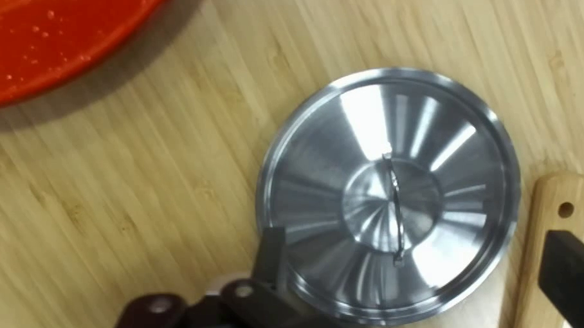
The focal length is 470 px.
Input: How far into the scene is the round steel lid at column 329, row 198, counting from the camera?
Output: 21.4 cm
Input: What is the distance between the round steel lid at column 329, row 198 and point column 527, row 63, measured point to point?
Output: 10.7 cm
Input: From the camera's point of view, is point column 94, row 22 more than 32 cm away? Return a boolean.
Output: false
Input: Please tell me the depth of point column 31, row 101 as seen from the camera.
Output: 21.2 cm
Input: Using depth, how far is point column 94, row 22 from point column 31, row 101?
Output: 5.2 cm
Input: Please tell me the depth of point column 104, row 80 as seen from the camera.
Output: 21.0 cm
